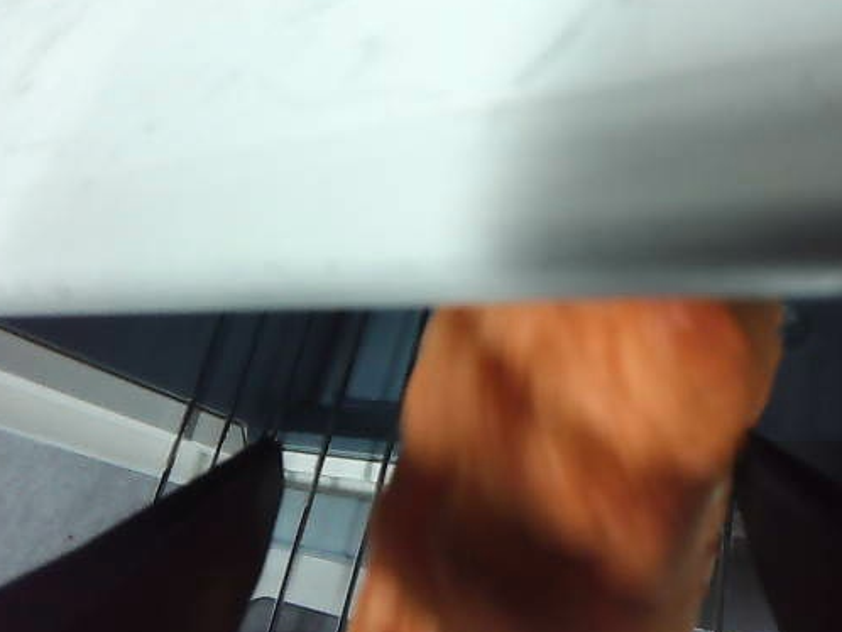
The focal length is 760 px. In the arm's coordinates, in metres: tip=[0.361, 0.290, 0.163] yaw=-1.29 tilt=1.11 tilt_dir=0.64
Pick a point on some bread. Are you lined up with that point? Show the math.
Bread: pixel (570, 484)
Spot straight below the gripper: (513, 459)
Offset right in the image ≈ 0.020 m
Offset up in the image ≈ -0.014 m
Image right, in the arm's axes = (cos(yaw), sin(yaw)) = (cos(-1.29), sin(-1.29)) = (0.277, -0.961)
Image up, in the arm's axes = (-sin(yaw), cos(yaw)) = (0.961, 0.277)
Move = offset right × image right + offset up × image up = 0.020 × (0.277, -0.961) + (-0.014) × (0.961, 0.277) = (-0.008, -0.023) m
New position = tip + move = (0.361, 0.290) + (-0.008, -0.023) = (0.353, 0.267) m
Length of the move = √((-0.008)² + (-0.023)²) = 0.024 m
Lined up (within 0.02 m)? 0.024 ≥ 0.02, so no
